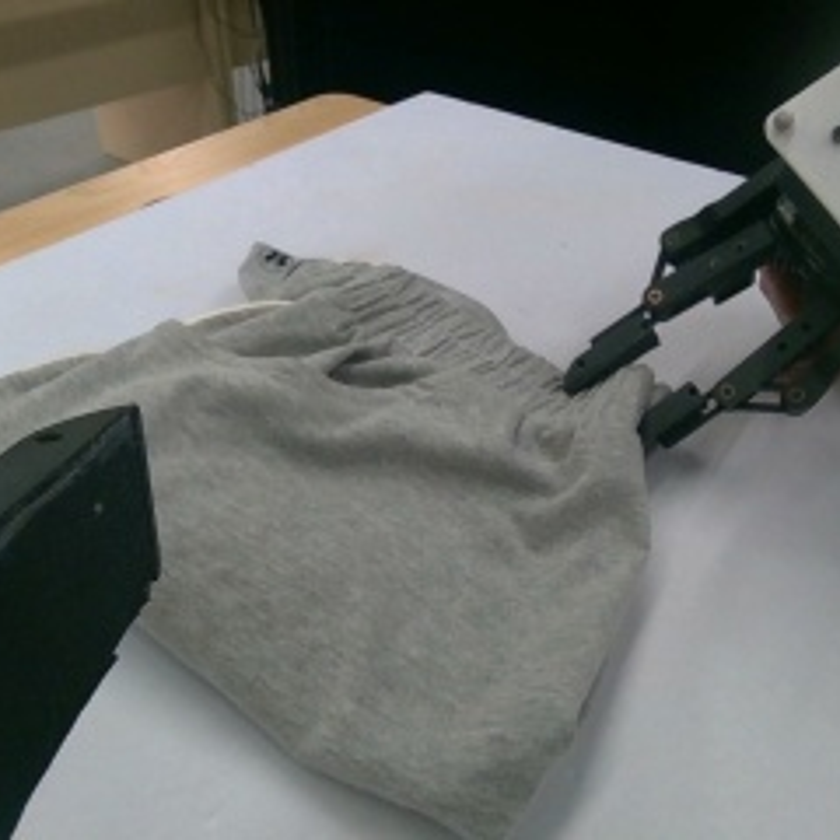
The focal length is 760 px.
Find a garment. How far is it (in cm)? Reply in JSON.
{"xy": [372, 509], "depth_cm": 23.7}
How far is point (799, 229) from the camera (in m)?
0.26
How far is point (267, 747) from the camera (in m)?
0.21
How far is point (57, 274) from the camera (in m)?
0.39
